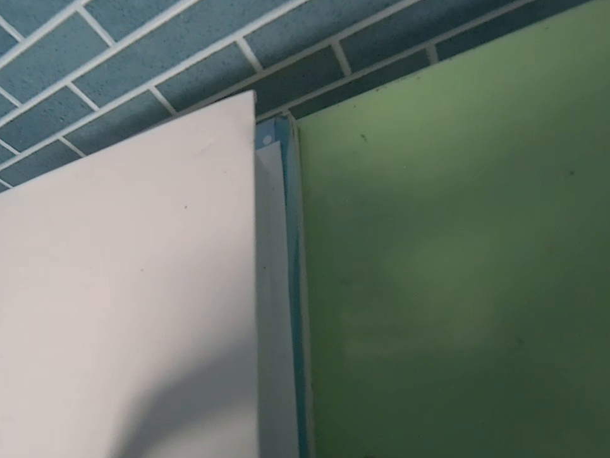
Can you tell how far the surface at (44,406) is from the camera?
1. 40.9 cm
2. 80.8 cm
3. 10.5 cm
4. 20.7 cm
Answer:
3
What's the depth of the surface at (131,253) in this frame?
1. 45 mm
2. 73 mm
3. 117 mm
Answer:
3
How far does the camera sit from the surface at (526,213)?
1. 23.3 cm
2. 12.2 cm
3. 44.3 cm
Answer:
2
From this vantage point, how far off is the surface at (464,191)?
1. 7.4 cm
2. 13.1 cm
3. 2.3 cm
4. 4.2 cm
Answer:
2
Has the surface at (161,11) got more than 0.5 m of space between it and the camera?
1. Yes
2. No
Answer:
2
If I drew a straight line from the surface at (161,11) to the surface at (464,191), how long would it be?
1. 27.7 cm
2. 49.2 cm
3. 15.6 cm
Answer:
1
